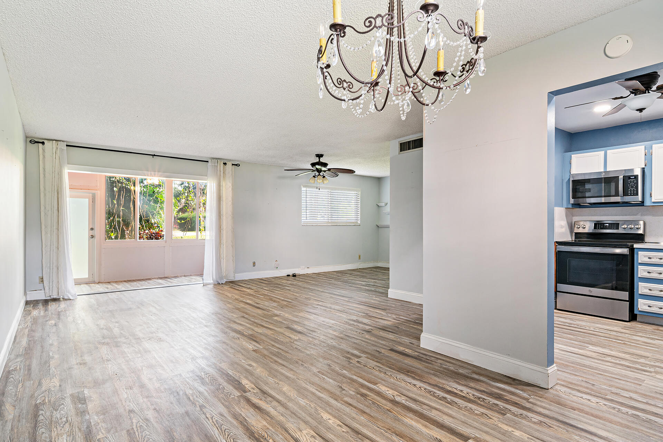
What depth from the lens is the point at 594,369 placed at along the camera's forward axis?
2.81 m

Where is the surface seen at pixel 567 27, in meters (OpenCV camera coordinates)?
(1.62, -1.33, 2.40)

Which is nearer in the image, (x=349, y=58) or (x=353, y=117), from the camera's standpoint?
(x=349, y=58)

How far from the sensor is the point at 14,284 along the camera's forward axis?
13.1 feet

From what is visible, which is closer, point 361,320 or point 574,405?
point 574,405

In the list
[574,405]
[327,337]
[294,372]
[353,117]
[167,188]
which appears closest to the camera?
[574,405]

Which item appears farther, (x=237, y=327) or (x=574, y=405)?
(x=237, y=327)

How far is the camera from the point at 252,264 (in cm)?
763

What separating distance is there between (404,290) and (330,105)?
10.1 ft

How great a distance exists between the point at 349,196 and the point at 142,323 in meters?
6.23

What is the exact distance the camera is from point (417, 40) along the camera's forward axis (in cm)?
259

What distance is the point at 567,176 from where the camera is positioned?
5.05 m

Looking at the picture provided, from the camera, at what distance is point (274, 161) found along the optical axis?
7480 millimetres

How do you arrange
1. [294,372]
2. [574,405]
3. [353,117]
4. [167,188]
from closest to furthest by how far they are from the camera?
1. [574,405]
2. [294,372]
3. [353,117]
4. [167,188]

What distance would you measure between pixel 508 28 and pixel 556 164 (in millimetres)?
3361

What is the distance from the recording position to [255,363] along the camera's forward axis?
2.95m

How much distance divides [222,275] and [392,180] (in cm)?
387

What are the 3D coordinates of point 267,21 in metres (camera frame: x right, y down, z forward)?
(-0.42, -1.31, 2.31)

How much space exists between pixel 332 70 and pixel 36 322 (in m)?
4.51

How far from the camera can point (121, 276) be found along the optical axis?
7.64m

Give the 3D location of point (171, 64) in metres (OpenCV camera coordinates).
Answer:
(-1.33, -1.31, 2.91)

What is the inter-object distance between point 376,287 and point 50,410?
5.10 metres

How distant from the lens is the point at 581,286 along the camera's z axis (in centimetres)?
461
